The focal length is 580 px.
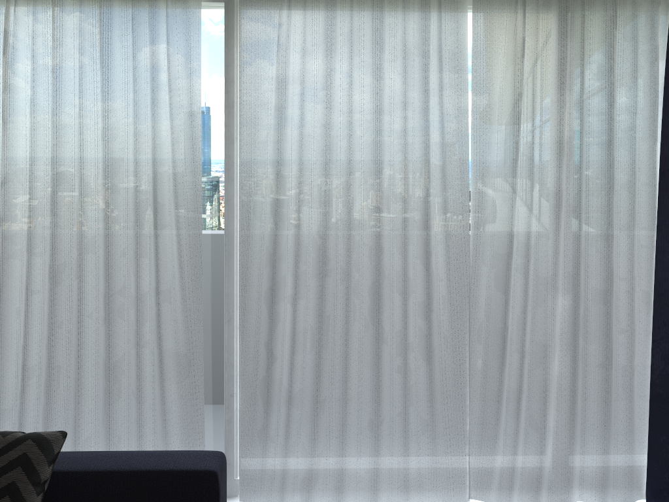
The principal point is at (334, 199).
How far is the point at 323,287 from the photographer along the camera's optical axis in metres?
2.74

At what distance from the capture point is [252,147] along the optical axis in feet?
9.00

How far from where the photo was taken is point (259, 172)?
277cm

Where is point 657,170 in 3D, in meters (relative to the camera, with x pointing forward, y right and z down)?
(2.79, 1.56, -0.14)

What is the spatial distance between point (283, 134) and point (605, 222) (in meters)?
1.60

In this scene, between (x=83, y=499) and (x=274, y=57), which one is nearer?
(x=83, y=499)

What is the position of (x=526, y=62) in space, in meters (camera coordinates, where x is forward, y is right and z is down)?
(2.81, 0.93, -0.67)

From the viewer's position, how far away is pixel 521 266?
2.81m

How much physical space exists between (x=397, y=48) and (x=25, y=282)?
2115 mm

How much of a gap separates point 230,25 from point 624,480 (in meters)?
2.97

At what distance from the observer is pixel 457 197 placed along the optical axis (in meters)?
2.79

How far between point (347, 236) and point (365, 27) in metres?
1.01

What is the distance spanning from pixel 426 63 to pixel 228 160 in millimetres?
1067

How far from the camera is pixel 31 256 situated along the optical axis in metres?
2.77

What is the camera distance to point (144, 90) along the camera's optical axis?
9.19 ft

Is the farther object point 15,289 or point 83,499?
point 15,289

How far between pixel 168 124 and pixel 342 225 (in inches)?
38.4

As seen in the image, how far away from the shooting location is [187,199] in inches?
111

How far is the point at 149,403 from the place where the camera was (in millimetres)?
2833

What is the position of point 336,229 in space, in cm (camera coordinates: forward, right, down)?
(280, 1, 15)
